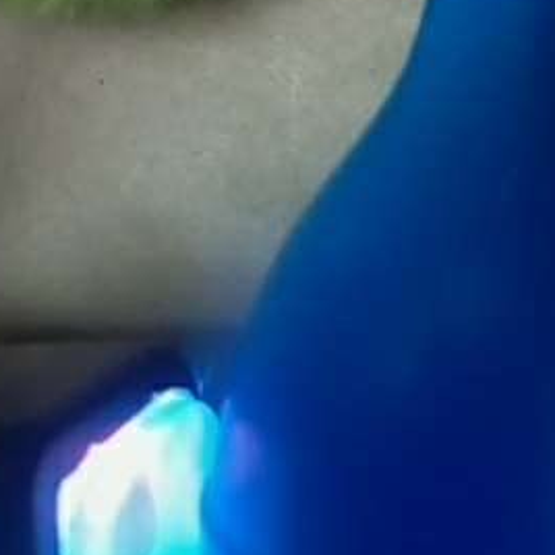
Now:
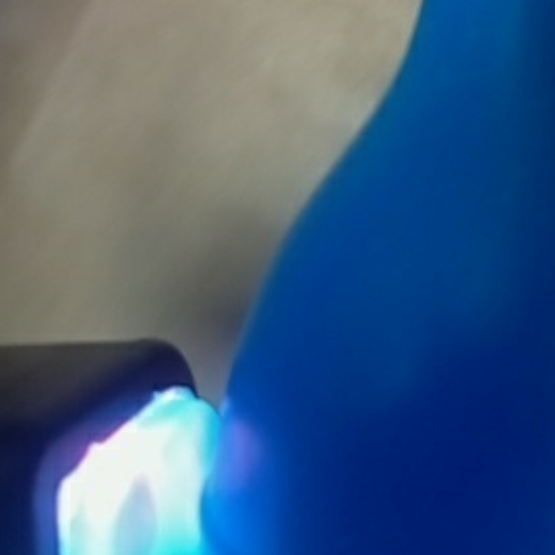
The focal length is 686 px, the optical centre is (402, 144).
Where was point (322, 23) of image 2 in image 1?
[209, 119]
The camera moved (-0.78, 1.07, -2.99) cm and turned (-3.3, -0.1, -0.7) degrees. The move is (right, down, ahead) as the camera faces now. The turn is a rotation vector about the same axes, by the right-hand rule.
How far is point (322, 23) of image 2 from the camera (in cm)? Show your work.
Match in image 1: (209, 119)
Lens distortion: small
Without the rotation = (209, 119) rotated by (3.3, 0.1, 0.7) degrees = (210, 77)
Disparity in x = 210 - 322 = -112 px
Pixels from centre = 210 - 402 = -192 px
Depth = (focal length · move right - pixels from centre · move ahead) / disparity = (686 · (-0.78) - (-192) · (-2.99)) / (-112) = (-535.08 - 574.08) / (-112) = -1109.16 / (-112) = 9.9 cm
